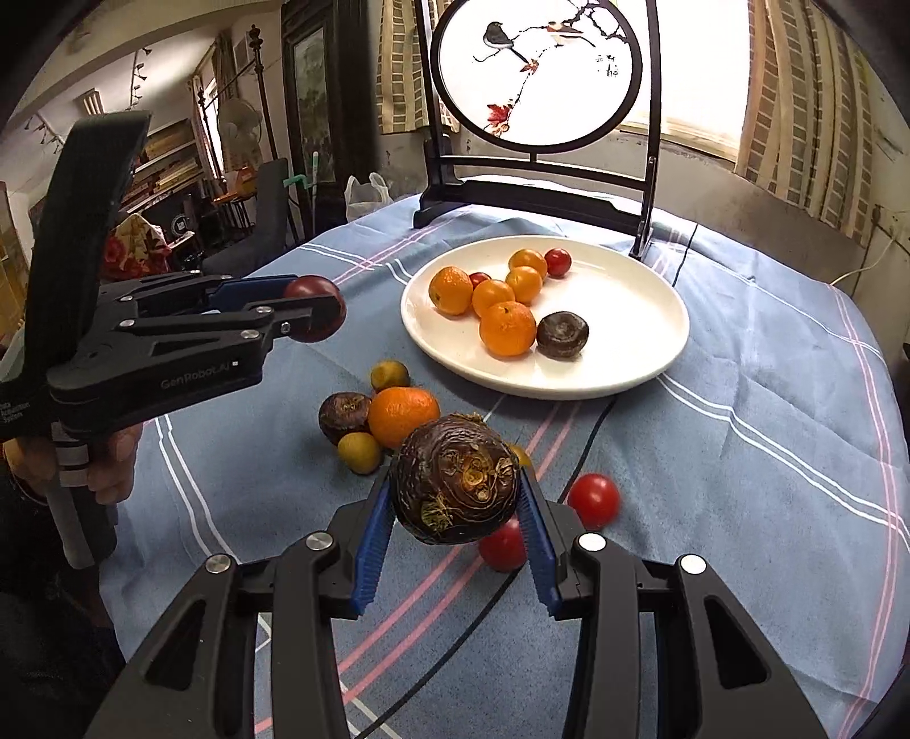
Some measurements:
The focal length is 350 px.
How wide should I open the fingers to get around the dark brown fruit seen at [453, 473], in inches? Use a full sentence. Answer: To grasp the dark brown fruit seen at [453, 473], the gripper must open about 1.6 inches.
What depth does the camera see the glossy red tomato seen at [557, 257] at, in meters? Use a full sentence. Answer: The glossy red tomato seen at [557, 257] lies at roughly 0.343 meters from the camera.
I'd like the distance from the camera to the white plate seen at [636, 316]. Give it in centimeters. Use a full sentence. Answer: In this image, the depth of the white plate seen at [636, 316] is roughly 29.4 centimeters.
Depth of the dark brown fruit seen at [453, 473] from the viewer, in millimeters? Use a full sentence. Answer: The distance between the lens and the dark brown fruit seen at [453, 473] is 103 millimeters.
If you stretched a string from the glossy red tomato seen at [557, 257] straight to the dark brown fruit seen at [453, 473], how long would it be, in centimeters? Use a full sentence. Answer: The 3D distance between the glossy red tomato seen at [557, 257] and the dark brown fruit seen at [453, 473] comes to 30.9 centimeters.
